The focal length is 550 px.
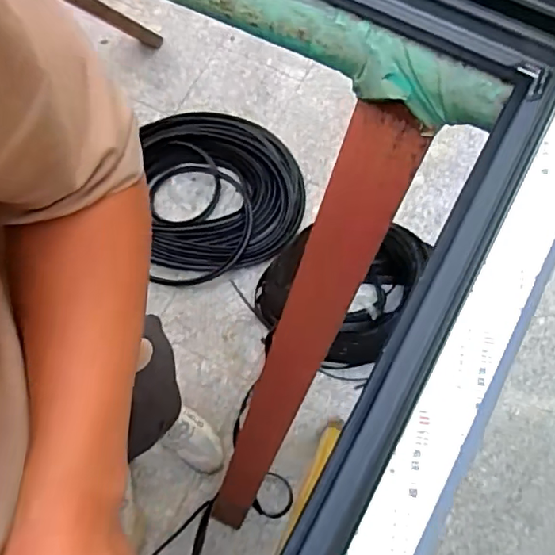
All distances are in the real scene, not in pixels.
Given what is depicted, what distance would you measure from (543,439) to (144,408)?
1.107 meters

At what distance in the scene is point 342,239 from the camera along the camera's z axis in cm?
63.7

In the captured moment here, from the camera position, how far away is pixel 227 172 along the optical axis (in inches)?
63.78

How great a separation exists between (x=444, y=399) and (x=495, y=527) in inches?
51.10

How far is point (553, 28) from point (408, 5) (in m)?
0.120

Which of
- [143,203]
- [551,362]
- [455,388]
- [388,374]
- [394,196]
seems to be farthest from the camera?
[551,362]

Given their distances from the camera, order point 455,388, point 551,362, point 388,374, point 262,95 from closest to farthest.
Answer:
1. point 455,388
2. point 388,374
3. point 551,362
4. point 262,95

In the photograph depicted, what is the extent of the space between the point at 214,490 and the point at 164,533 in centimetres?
15.5

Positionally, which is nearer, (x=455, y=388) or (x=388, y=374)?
(x=455, y=388)

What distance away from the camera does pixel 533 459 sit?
1.421m

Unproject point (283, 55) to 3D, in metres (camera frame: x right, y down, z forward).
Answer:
(0.020, -0.727, 1.792)

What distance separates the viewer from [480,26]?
0.458 m

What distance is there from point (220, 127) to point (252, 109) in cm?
12.8

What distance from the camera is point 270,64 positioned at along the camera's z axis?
177.7cm

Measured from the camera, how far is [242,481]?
1.209 meters

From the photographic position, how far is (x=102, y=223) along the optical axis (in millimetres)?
335

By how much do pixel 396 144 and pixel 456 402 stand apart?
0.970 ft

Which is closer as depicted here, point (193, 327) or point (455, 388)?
point (455, 388)

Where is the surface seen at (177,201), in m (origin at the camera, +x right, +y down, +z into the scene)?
(-0.295, -0.224, 1.617)

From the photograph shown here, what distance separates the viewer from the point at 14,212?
0.312 metres

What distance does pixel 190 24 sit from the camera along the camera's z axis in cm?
179.8

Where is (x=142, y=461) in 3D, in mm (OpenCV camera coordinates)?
(-354, 480, 1429)

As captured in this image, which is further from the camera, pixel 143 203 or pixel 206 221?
pixel 206 221
